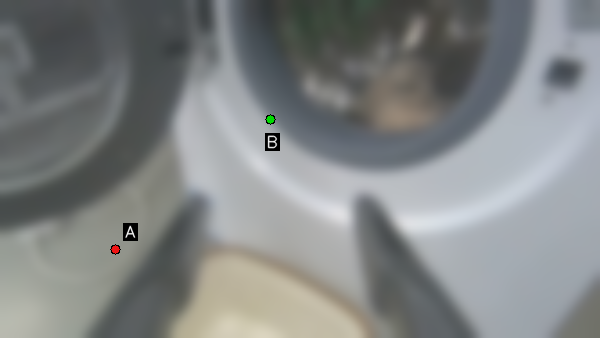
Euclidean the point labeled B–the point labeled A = 49.4 cm
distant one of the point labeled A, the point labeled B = the point labeled A
